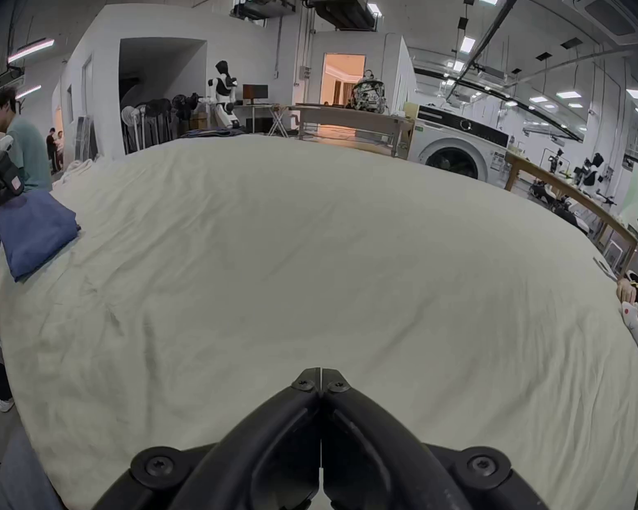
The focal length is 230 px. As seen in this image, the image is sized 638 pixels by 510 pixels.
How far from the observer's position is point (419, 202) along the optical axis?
452 mm

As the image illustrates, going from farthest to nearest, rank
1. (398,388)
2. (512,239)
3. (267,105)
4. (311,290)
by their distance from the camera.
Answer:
1. (267,105)
2. (512,239)
3. (311,290)
4. (398,388)

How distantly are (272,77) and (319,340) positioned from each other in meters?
6.719

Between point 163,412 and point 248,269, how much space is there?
0.161 meters

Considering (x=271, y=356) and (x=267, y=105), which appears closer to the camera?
(x=271, y=356)

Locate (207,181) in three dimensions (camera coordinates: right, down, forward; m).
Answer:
(-0.230, -0.155, 0.437)

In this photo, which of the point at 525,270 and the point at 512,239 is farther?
the point at 512,239

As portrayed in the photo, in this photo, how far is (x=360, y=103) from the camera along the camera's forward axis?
141.2 cm

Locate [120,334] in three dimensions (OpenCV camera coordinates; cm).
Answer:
(-18.2, 6.9, 15.4)

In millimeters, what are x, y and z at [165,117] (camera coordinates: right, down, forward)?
(-3031, -2795, 3474)

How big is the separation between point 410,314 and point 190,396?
19.9 centimetres

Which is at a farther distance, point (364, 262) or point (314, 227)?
point (314, 227)

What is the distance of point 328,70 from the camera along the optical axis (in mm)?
5136

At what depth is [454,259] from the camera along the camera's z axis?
0.945 feet

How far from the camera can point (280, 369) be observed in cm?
15.5

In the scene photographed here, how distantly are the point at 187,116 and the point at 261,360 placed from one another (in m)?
4.998

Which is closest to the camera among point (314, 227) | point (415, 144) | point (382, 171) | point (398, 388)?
point (398, 388)

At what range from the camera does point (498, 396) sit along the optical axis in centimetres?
13.2

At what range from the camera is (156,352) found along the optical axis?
0.488 feet

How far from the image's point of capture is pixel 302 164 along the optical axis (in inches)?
23.20

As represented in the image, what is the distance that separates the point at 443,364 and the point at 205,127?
5338 mm

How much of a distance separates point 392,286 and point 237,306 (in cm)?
15.5

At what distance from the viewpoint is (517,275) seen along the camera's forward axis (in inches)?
10.71
